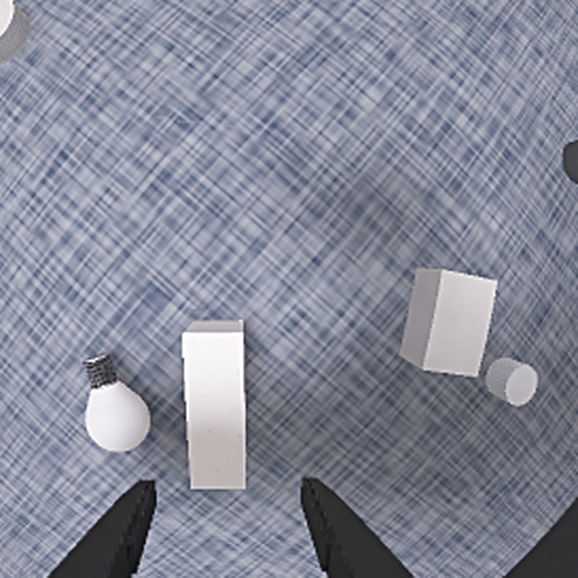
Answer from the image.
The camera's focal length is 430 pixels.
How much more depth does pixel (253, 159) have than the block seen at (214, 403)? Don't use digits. Twenty-nine millimetres
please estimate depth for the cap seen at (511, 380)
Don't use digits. One hundred ninety-six millimetres
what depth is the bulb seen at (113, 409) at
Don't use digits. One hundred seventy-two millimetres
